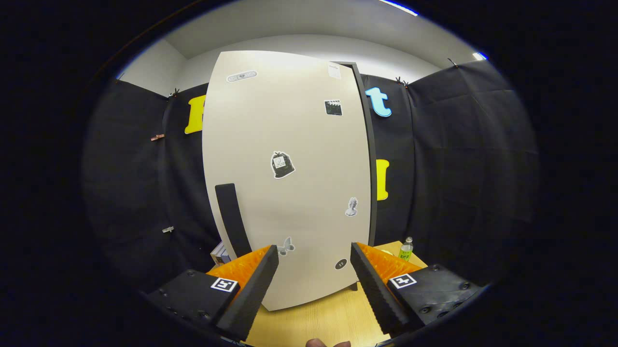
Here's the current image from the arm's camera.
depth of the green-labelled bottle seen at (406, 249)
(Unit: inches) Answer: 21.6in.
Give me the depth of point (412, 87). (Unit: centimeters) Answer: It's 86.1cm away.
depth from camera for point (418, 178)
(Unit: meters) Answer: Its depth is about 0.953m.
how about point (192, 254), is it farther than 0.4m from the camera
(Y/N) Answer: Y.
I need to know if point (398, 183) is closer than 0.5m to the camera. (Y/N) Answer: N.
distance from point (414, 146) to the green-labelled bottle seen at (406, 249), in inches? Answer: About 32.1in apart.
